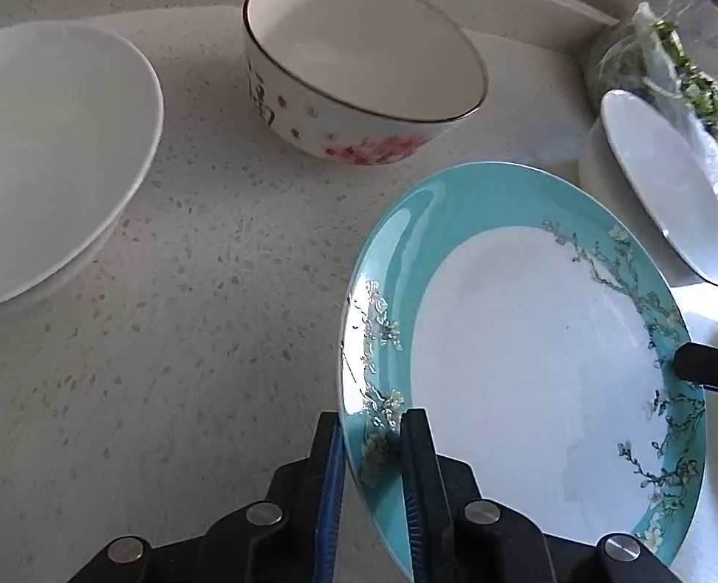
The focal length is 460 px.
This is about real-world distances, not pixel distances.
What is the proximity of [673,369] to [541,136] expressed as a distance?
0.785 ft

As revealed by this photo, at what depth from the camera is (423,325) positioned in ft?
0.519

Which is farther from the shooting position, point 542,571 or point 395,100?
point 395,100

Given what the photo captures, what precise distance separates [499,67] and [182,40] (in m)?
0.284

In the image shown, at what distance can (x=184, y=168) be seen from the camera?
0.210 meters

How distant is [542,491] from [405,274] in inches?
4.02

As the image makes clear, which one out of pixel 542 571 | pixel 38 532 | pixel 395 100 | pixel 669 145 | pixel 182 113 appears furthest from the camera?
pixel 669 145

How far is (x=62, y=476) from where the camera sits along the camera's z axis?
13.5 centimetres

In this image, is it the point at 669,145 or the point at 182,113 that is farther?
the point at 669,145

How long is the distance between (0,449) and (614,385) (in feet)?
0.876

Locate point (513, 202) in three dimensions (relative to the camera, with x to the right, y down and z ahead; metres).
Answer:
(0.066, -0.039, 0.186)

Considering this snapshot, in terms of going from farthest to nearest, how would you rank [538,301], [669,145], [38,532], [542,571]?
1. [669,145]
2. [538,301]
3. [38,532]
4. [542,571]

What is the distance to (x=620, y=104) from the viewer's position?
295 mm

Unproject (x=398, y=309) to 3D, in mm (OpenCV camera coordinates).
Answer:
(13, 6, 151)

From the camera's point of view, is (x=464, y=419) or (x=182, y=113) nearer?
(x=464, y=419)

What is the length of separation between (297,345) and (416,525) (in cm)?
12.4

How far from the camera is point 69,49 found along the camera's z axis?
0.473ft

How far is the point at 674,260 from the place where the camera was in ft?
0.800

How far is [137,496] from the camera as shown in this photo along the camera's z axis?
0.145 metres

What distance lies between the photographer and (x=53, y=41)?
140mm

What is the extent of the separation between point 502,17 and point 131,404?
0.421 m

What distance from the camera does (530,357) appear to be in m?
0.179

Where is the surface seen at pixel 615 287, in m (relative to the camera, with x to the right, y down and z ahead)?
(0.130, -0.003, 0.207)
